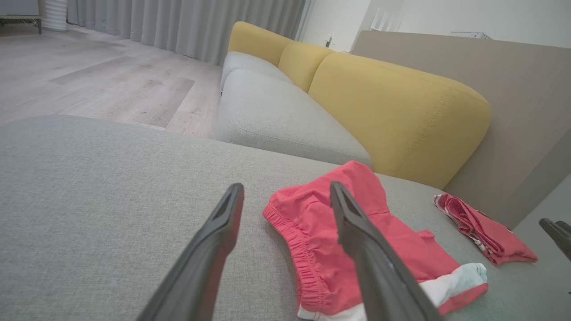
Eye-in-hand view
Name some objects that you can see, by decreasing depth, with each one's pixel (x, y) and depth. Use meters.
gray curtain: [200, 30], 3.133 m
yellow and gray sofa: [280, 94], 1.102 m
folded red cloth: [497, 243], 0.375 m

